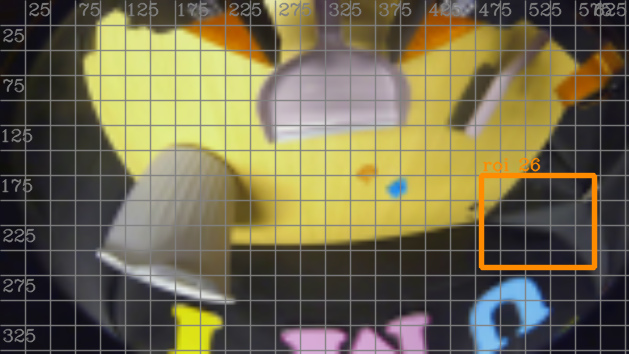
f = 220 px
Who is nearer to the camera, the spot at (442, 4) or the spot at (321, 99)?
the spot at (442, 4)
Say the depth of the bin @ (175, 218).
22.2cm
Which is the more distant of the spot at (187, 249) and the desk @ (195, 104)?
the desk @ (195, 104)
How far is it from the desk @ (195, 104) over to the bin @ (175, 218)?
18.1cm
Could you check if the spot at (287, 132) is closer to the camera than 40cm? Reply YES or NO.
YES
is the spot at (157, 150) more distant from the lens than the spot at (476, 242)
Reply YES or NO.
NO
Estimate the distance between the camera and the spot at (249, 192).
43.5cm
